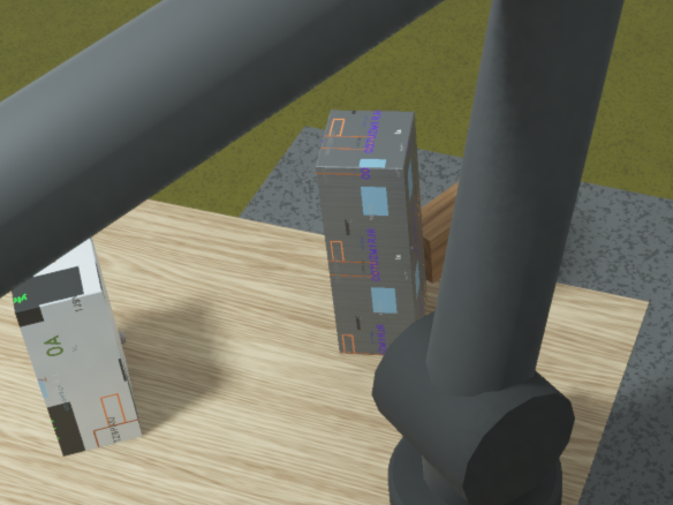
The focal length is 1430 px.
| the box at 372,226 z-depth (centimeters) | 108.9 |
| pixel 476,296 range from camera (centimeters) | 90.6 |
| depth of pixel 36,279 (centimeters) | 105.0 |
| distance the box at 372,226 to pixel 257,376 (centimeters) | 17.8 |
| depth of pixel 186,323 (centimeters) | 123.5 |
